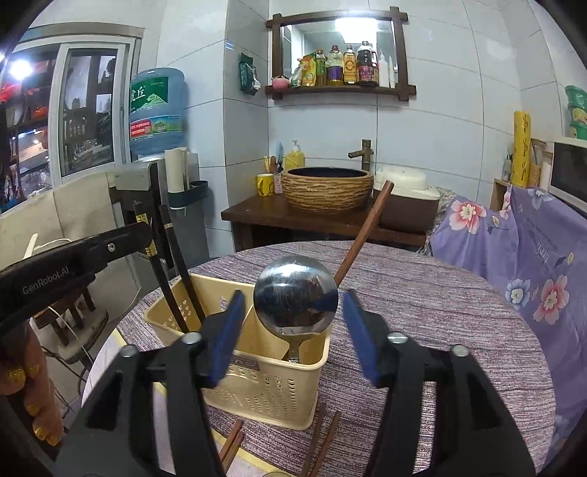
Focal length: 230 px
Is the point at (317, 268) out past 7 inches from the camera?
No.

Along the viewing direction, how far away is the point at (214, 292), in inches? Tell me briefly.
Estimated at 7.8 inches.

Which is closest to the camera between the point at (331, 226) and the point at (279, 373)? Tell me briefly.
The nearer one is the point at (279, 373).

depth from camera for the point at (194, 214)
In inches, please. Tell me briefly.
38.1 inches, roughly.

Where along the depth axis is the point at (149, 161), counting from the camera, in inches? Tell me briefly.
27.8 inches or so.

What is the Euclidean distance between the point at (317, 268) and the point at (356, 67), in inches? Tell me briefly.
The distance is about 42.8 inches.

